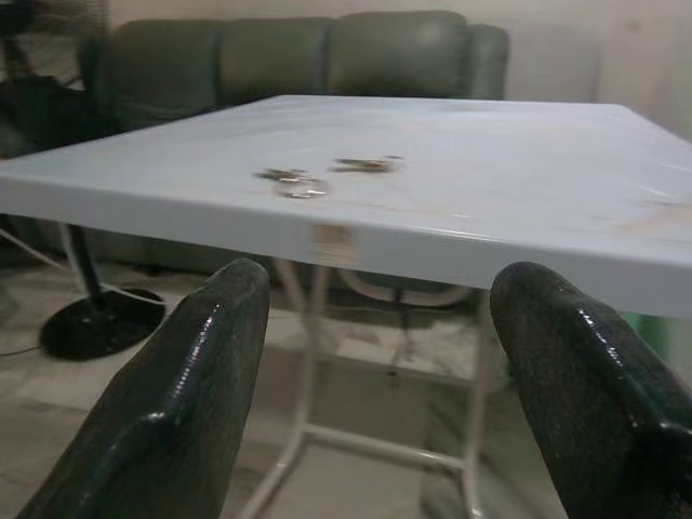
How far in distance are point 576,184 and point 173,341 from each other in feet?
1.331

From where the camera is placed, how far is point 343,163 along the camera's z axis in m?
0.457

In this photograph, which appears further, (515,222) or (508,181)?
(508,181)

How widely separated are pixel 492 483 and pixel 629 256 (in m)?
0.785

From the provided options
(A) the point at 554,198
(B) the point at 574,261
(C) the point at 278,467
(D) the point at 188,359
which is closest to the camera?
(D) the point at 188,359

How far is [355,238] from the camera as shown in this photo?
30.0 centimetres

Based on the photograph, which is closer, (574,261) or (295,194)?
(574,261)

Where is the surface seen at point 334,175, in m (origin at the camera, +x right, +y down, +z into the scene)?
(-0.010, -0.072, 0.410)

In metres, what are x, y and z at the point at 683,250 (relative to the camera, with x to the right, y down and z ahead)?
(0.201, -0.001, 0.259)

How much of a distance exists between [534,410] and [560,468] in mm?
11

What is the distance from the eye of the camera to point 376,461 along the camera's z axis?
0.913 m

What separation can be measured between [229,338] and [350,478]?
93.3 centimetres

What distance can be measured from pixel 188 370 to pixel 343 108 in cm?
76.4

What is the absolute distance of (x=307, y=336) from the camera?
0.885m

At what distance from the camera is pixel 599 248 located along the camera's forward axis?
0.261 meters

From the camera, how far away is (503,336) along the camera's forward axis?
0.320 ft

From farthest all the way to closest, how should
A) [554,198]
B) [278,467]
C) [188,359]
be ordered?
[278,467] → [554,198] → [188,359]

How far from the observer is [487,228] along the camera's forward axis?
0.291 meters

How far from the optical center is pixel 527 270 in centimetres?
9.4

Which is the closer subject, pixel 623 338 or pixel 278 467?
pixel 623 338

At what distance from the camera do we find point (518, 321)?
0.290ft

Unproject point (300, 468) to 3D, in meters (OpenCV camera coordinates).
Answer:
(-0.092, 0.447, 0.904)

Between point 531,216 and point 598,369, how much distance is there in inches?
10.66
